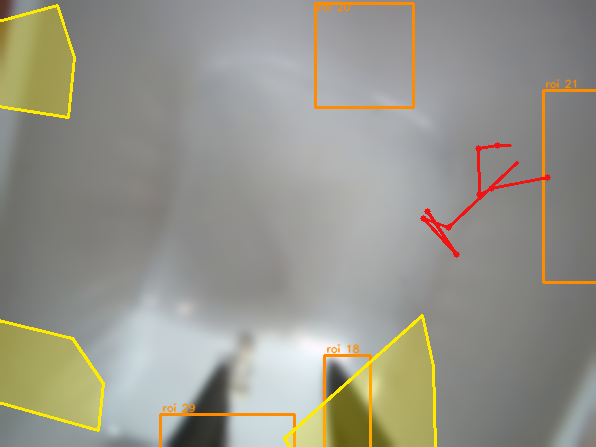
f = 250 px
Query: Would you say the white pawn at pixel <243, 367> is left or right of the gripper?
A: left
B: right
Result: A
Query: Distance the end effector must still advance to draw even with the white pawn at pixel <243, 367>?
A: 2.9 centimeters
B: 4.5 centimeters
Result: A
